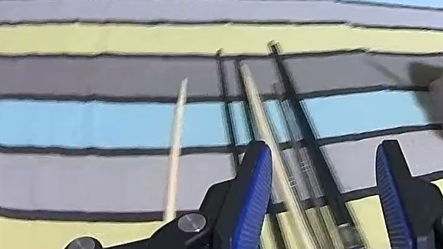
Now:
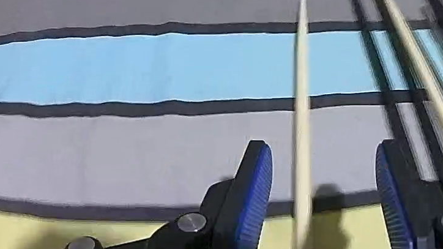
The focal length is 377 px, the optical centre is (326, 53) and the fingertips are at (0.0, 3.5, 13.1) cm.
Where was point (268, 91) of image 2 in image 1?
[154, 143]
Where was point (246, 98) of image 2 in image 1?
[140, 147]
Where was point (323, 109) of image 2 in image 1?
[189, 156]
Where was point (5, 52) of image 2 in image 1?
out of view
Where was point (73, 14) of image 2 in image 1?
[26, 83]
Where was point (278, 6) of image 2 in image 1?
[168, 84]
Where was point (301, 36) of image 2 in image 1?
[179, 106]
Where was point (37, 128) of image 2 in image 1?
[4, 161]
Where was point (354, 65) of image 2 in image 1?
[215, 126]
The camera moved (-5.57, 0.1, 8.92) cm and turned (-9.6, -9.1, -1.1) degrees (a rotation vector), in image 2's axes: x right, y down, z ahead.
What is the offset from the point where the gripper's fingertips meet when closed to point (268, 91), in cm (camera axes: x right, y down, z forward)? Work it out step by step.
Match in image 1: (154, 143)
Lens distortion: too large to triangulate
Depth: about 18.1 cm
Right of the camera = (x - centre x) * depth / focal length = (268 - 326) * 18.1 / 377 = -2.8 cm
Down from the camera = (y - centre y) * depth / focal length = (91 - 53) * 18.1 / 377 = 1.8 cm
Offset = (right, down, depth) - fingertips = (-2.8, 1.8, 18.1) - (0.0, 3.5, 13.1) = (-2.8, -1.7, 5.0) cm
Between the fingers? no
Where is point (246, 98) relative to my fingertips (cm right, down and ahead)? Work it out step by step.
Match in image 1: (140, 147)
Lens distortion: too large to triangulate
Depth: about 17.6 cm
Right of the camera = (x - centre x) * depth / focal length = (246 - 326) * 17.6 / 377 = -3.7 cm
Down from the camera = (y - centre y) * depth / focal length = (98 - 53) * 17.6 / 377 = 2.1 cm
Offset = (right, down, depth) - fingertips = (-3.7, 2.1, 17.6) - (0.0, 3.5, 13.1) = (-3.7, -1.4, 4.5) cm
Between the fingers? no
